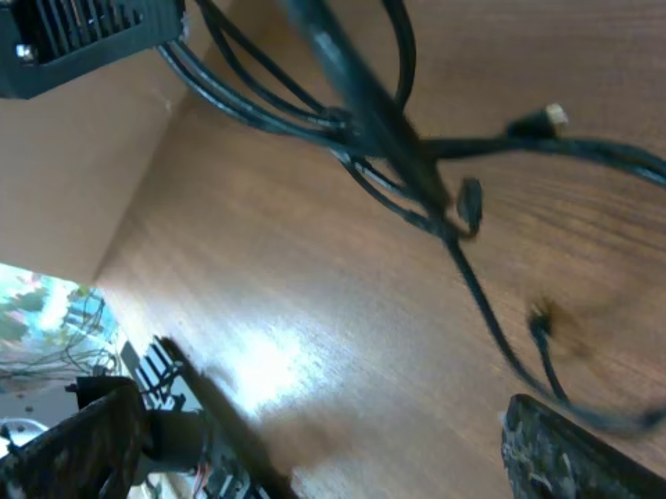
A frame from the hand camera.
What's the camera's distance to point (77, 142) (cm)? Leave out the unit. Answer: 80.8
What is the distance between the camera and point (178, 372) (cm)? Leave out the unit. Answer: 56.7
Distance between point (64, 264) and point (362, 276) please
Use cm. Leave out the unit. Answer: 69.1
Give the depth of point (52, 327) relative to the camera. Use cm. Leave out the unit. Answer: 238.5
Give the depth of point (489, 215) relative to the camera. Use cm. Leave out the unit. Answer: 38.5
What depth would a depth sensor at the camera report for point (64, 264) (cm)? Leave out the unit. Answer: 86.7
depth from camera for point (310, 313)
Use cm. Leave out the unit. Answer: 48.4
